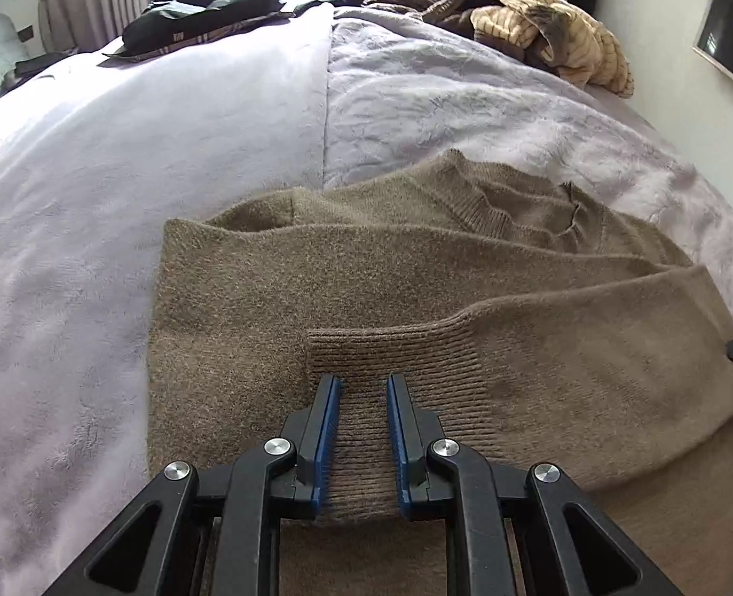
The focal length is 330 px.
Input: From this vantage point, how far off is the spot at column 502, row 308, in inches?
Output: 6.1
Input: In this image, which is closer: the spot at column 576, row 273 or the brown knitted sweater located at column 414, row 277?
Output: brown knitted sweater located at column 414, row 277
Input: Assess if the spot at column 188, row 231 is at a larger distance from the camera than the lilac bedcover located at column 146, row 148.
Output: no
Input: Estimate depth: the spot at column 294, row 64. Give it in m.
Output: 0.320
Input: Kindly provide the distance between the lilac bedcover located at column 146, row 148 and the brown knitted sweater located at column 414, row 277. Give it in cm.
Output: 23.8
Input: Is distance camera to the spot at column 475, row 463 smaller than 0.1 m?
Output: yes
